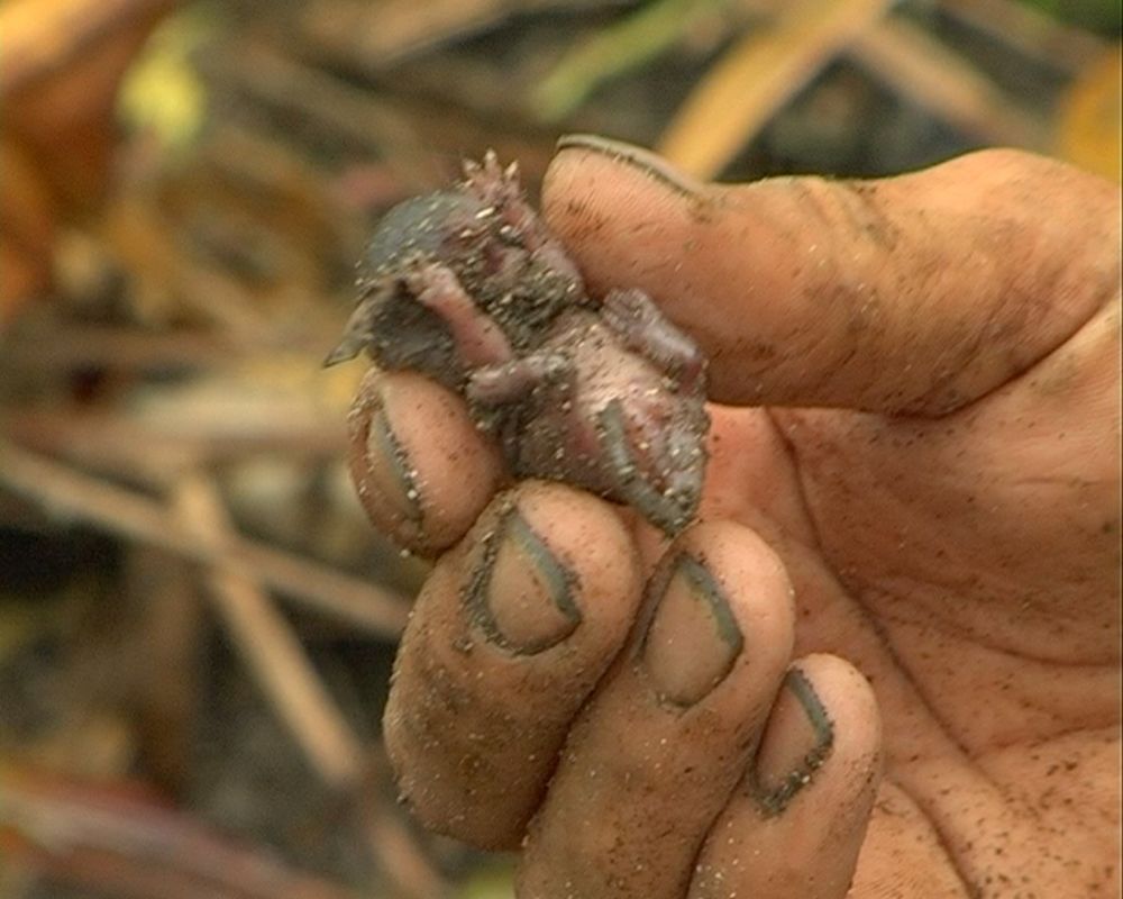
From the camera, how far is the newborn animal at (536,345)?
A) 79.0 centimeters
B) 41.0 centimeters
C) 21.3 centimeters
C) 21.3 centimeters
